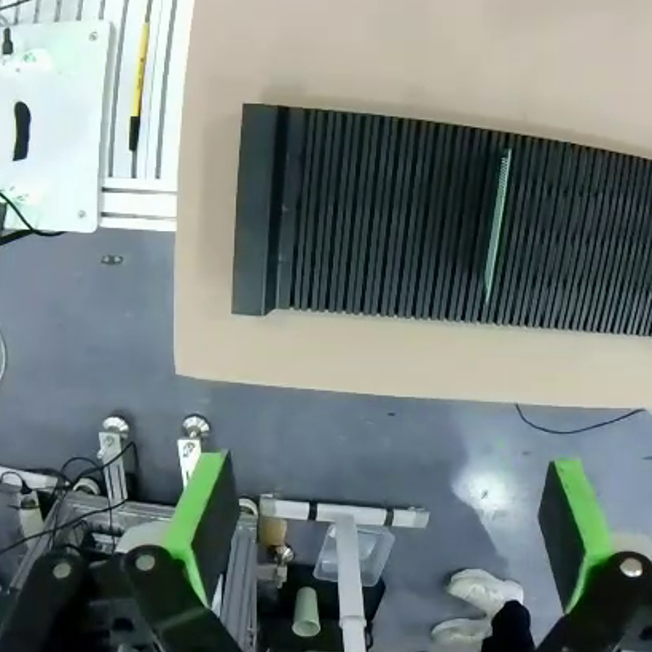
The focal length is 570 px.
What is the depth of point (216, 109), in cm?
46.6
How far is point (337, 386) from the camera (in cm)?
55.8
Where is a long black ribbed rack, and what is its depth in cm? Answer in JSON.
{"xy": [367, 208], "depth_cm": 48.6}
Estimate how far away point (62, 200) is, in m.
0.589
